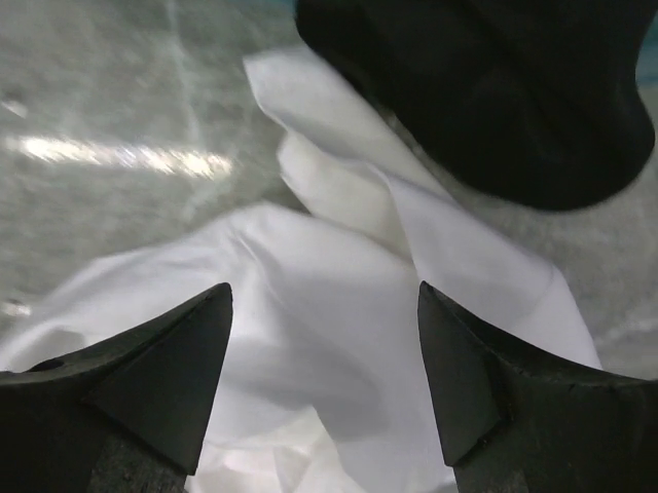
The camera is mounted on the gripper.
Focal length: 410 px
Looking through the camera, the white t-shirt at (339, 227) is about 21.8 cm away.
From where the picture was taken, point (122, 395) is about 7.5 cm away.
Looking through the camera, point (349, 67) is about 15.9 cm away.
